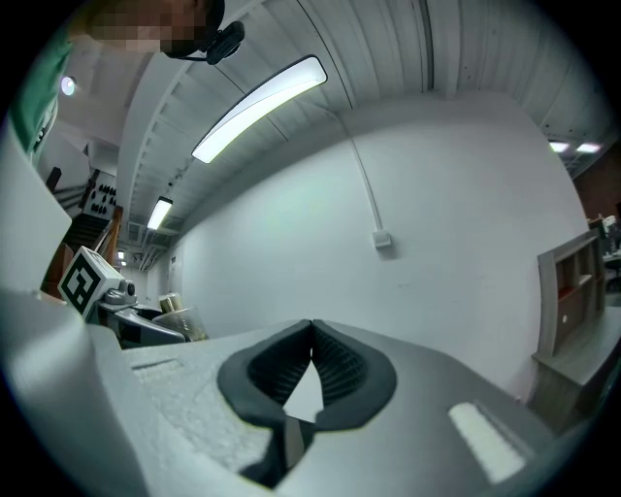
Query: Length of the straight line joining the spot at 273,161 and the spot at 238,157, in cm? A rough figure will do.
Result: Roughly 49 centimetres in a straight line.
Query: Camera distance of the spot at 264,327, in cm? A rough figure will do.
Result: It's 103 centimetres away.
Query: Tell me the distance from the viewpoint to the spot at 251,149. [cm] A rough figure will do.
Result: Around 135 centimetres.
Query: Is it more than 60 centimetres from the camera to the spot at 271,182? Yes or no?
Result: yes
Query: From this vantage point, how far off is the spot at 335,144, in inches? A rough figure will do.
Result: 40 inches or so.
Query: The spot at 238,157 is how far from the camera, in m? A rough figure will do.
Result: The spot at 238,157 sits about 1.42 metres away.
